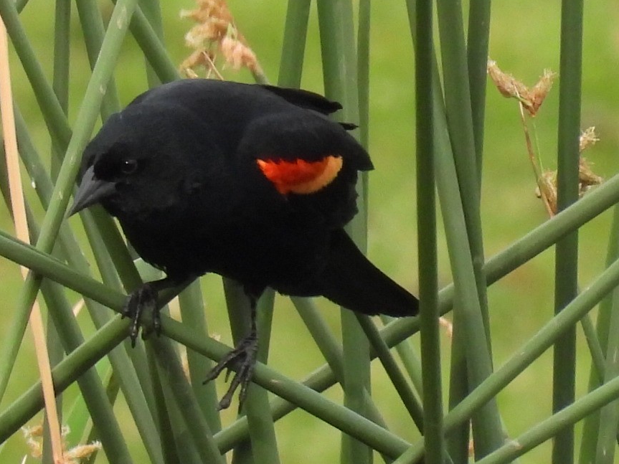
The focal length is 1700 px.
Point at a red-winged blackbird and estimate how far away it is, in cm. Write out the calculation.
Location: (238, 197)
Edges: (102, 127), (417, 300)
Span in pixels = √((417 - 102)² + (300 - 127)²) = 359 px
Actual span ≈ 17.5 cm
Distance = focal length × actual span / span in pixels = 1700 × 17.5 / 359 = 82.9 cm
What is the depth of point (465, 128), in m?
0.721
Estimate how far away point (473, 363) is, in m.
0.726
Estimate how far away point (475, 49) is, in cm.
74.3
